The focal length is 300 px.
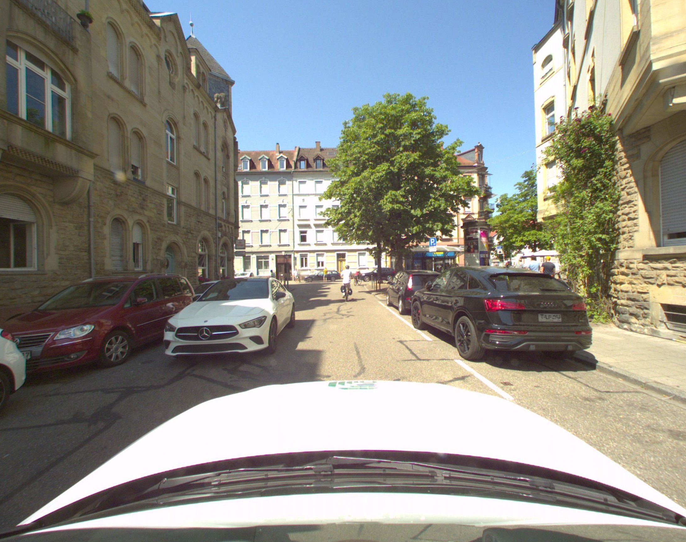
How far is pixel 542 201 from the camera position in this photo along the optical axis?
18494 millimetres

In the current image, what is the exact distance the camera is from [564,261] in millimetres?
8072

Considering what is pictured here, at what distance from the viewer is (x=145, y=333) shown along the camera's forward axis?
20.6 ft

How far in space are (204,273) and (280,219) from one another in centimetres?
2441

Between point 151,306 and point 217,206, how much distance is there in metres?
16.7

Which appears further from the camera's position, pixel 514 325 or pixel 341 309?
pixel 341 309

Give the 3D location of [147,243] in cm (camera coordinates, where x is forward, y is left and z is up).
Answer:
(1373, 877, 123)

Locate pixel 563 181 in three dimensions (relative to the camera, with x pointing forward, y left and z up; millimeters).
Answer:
(9375, -6944, 2786)

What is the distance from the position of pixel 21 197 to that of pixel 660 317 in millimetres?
15766

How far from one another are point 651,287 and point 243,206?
144 feet

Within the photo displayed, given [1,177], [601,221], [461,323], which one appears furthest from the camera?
[1,177]

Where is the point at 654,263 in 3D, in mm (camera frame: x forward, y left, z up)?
(6068, -6364, 149)

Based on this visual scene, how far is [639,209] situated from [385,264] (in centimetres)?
3739

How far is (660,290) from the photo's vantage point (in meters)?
5.96

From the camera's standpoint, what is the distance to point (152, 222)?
14.1 metres

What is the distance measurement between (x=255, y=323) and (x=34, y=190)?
859 centimetres

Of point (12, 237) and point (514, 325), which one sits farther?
point (12, 237)

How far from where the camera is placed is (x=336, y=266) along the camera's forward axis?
143 feet

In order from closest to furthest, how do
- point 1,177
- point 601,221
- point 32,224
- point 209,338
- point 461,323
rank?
point 209,338 < point 461,323 < point 601,221 < point 1,177 < point 32,224

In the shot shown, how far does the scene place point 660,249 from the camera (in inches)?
231

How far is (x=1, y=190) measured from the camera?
25.9ft

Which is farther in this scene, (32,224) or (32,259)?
(32,224)

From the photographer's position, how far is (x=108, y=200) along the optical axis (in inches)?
449
